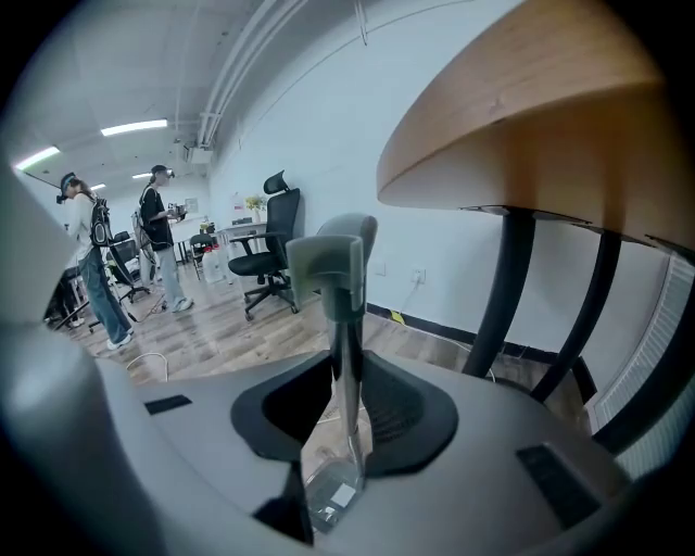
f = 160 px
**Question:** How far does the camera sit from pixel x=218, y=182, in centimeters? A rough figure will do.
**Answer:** 305 cm

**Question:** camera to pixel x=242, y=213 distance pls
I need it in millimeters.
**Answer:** 2346 mm

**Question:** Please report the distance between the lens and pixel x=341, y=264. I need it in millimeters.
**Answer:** 76 mm

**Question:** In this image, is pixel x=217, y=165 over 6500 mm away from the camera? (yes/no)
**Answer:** no

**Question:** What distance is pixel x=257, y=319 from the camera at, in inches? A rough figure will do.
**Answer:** 48 in

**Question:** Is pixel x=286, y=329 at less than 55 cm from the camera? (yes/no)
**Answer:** no

